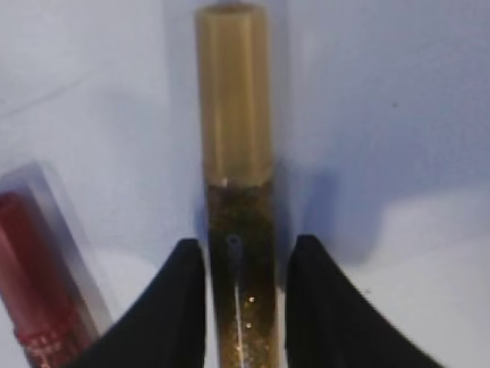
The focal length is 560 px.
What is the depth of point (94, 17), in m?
0.105
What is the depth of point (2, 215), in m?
0.114
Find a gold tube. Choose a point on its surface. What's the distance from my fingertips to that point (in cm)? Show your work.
Where the fingertips would meet: pixel (242, 253), depth ≈ 12.1 cm
Gold tube: pixel (230, 30), depth ≈ 9.3 cm
Forward = object depth - fingertip depth = 9.3 - 12.1 = -2.8 cm
Right of the fingertips ≈ -0.2 cm
Down from the fingertips ≈ -4.3 cm
Distance = √(forward² + right² + down²) = √((-2.8)² + (-0.2)² + (-4.3)²) = 5.1 cm
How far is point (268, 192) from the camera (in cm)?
10.6
